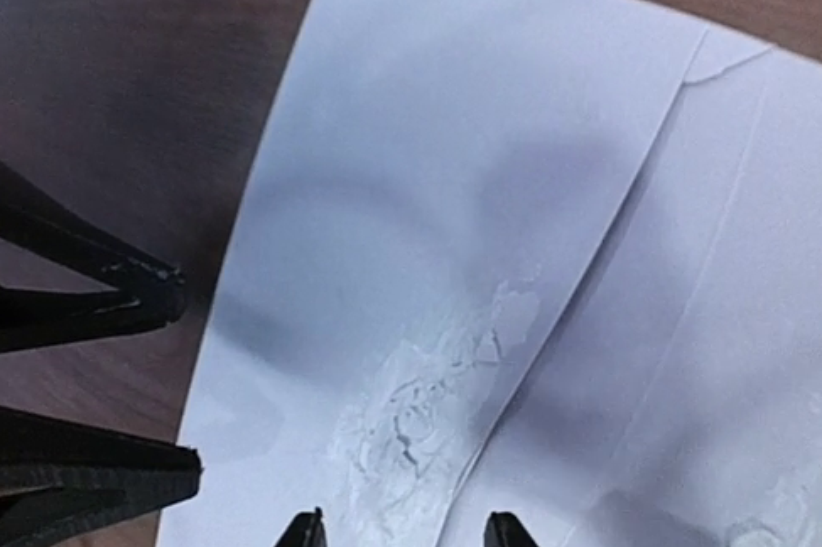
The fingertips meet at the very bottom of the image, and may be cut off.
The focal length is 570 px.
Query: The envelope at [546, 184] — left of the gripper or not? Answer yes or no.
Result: No
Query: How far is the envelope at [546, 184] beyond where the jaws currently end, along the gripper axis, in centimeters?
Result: About 4.8 cm
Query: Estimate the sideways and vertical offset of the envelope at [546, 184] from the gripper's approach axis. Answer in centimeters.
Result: Right: 3.0 cm / up: 5.0 cm
